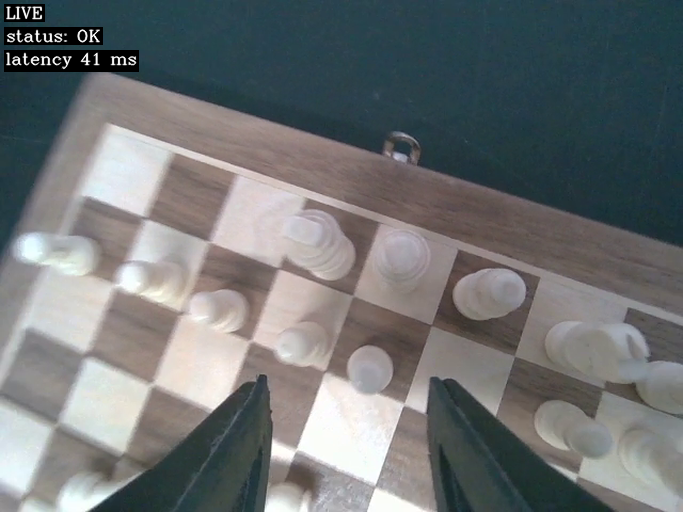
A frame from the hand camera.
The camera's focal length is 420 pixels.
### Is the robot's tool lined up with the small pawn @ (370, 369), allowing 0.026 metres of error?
yep

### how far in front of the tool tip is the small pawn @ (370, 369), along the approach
0.027 metres

